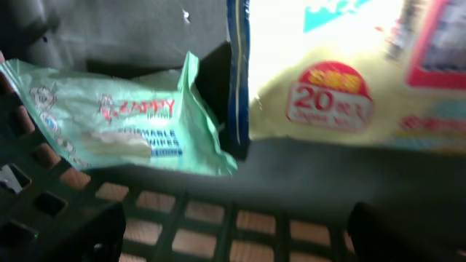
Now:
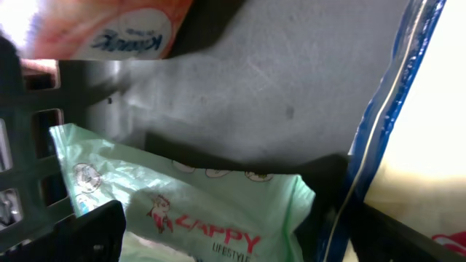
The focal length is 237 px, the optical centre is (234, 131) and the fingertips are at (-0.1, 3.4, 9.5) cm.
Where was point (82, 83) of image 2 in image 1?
[13, 25]
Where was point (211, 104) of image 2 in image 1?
[130, 24]
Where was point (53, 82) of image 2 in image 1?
out of view
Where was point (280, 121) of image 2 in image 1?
[182, 26]
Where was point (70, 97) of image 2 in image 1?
[7, 39]
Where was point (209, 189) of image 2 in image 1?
[140, 84]
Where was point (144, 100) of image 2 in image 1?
[75, 33]
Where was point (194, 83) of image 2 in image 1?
[112, 9]
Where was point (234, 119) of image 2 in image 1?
[150, 33]
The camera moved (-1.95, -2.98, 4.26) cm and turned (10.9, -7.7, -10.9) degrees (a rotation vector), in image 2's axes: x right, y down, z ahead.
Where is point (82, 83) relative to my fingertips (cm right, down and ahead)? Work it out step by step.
In image 1: (13, 25)
Lens distortion: small
With the camera's turn undone = (13, 25) rotated by (-10.9, 7.7, 10.9) degrees = (94, 53)
Shift in y = 53 - 83 = -30 px
Pixels from centre = 53 - 131 = -78 px
Depth = (focal length * move down - pixels from centre * move ahead) / shift = (237 * (-2.98) - (-78) * 4.26) / (-30) = (-706.26 - (-332.28)) / (-30) = -373.98 / (-30) = 12.5 cm
Right of the camera = (x - centre x) * depth / focal length = (82 - 234) * 12.5 / 237 = -8.0 cm
Down from the camera = (y - centre y) * depth / focal length = (83 - 131) * 12.5 / 237 = -2.5 cm
From the fingertips = (right, down, depth) - fingertips = (-8.0, -2.5, 12.5) - (-0.1, 3.4, 9.5) = (-7.9, -5.9, 3.0) cm
Between the fingers? no
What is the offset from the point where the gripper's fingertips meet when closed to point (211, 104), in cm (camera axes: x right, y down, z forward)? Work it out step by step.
In image 1: (130, 24)
Lens distortion: small
With the camera's turn undone = (130, 24) rotated by (-10.9, 7.7, 10.9) degrees = (187, 65)
Shift in y = 65 - 104 = -39 px
Pixels from centre = 65 - 131 = -66 px
Depth = (focal length * move down - pixels from centre * move ahead) / shift = (237 * (-2.98) - (-66) * 4.26) / (-39) = (-706.26 - (-281.16)) / (-39) = -425.1 / (-39) = 10.9 cm
Right of the camera = (x - centre x) * depth / focal length = (211 - 234) * 10.9 / 237 = -1.1 cm
Down from the camera = (y - centre y) * depth / focal length = (104 - 131) * 10.9 / 237 = -1.2 cm
From the fingertips = (right, down, depth) - fingertips = (-1.1, -1.2, 10.9) - (-0.1, 3.4, 9.5) = (-1.0, -4.6, 1.4) cm
Between the fingers? no
